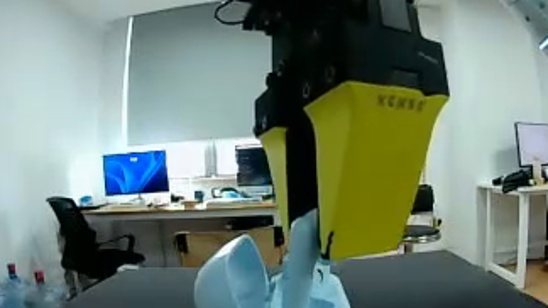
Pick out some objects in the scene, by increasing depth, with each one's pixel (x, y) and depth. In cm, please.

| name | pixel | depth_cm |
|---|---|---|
| black office chair | [83, 254] | 190.8 |
| black office chair | [423, 203] | 198.6 |
| computer monitor | [251, 161] | 270.8 |
| computer monitor | [126, 173] | 275.0 |

